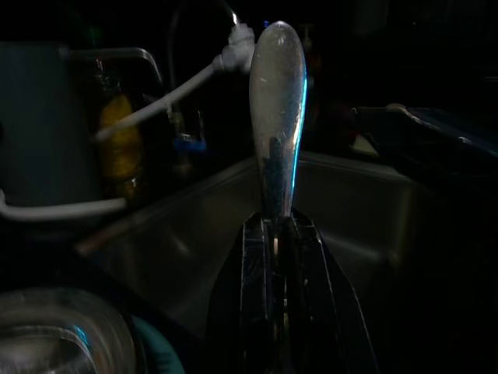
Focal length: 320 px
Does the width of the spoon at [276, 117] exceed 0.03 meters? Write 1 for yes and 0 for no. 0
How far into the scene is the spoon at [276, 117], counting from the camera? Roughly 10.2 centimeters from the viewpoint.
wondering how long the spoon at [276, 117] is It measures roughly 6.5 centimeters.
